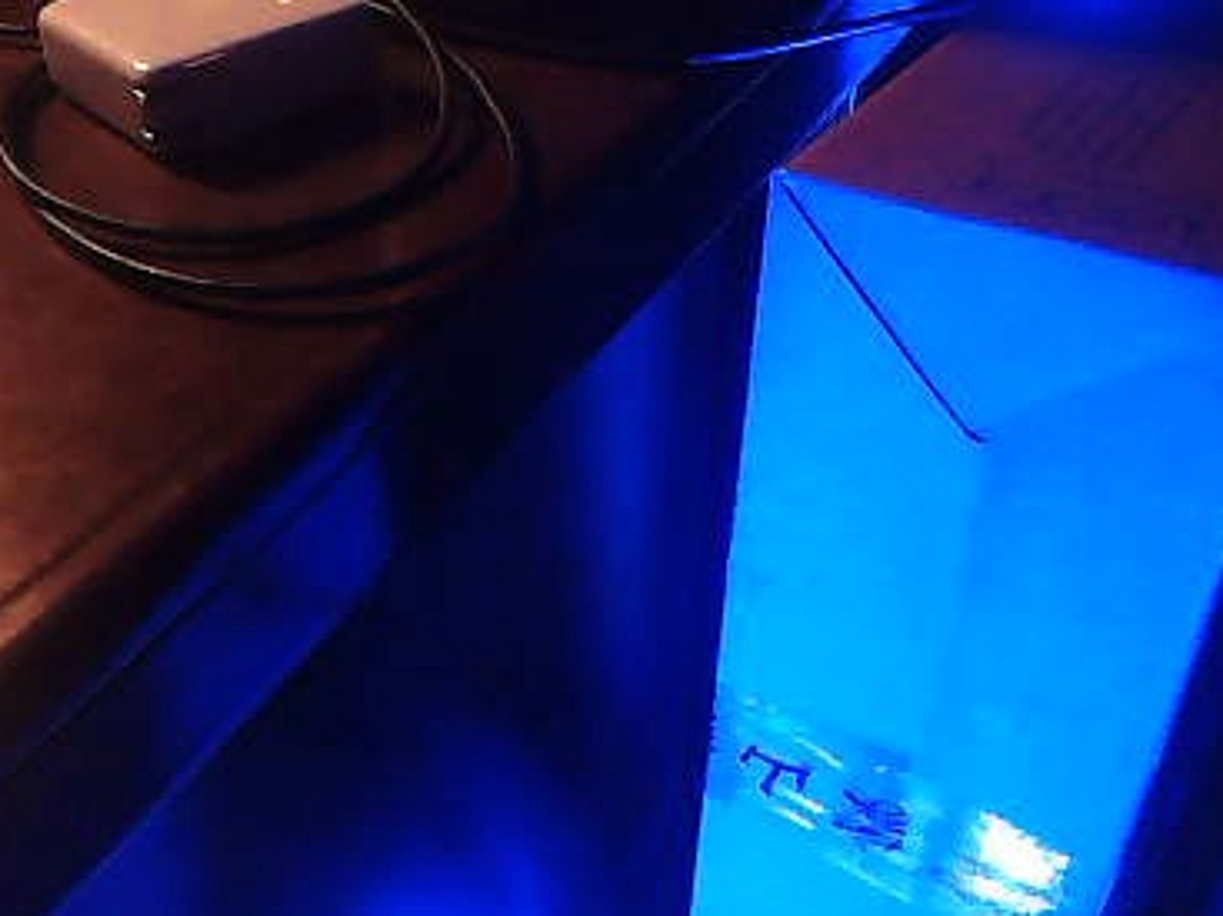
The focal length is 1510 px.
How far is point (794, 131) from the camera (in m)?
0.532
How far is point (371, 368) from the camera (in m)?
0.358
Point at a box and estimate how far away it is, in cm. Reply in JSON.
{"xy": [1044, 268], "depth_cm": 32.4}
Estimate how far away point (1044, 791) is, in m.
0.395
